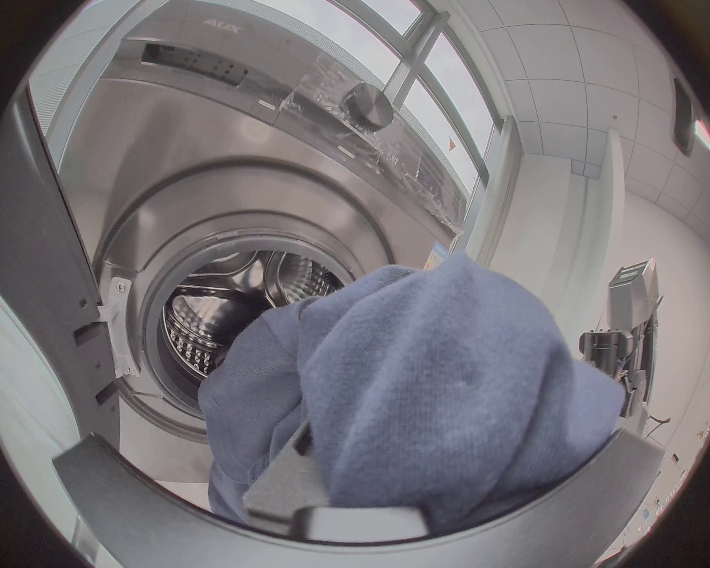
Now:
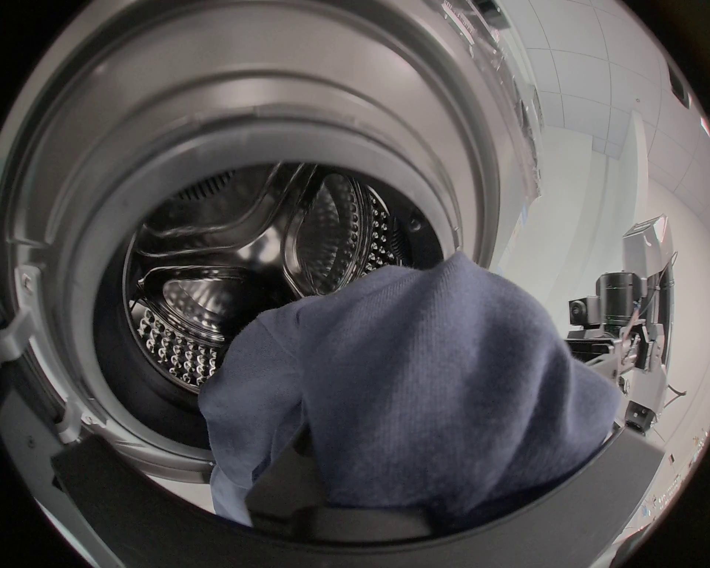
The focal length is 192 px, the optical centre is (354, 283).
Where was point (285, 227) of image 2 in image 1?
[267, 261]
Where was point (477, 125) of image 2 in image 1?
[361, 208]
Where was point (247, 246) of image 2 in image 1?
[239, 274]
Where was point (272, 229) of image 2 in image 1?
[258, 262]
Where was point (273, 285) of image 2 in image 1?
[257, 305]
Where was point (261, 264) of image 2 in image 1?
[249, 288]
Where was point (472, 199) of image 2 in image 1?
[366, 251]
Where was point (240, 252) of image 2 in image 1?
[233, 278]
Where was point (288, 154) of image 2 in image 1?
[251, 248]
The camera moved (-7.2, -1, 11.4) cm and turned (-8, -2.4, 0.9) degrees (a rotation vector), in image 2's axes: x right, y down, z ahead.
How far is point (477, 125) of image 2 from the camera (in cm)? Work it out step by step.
In image 1: (361, 208)
Lens distortion: too large to triangulate
Depth ≈ 9.7 cm
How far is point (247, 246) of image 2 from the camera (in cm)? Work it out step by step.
In image 1: (239, 274)
Lens distortion: too large to triangulate
Depth ≈ 32.2 cm
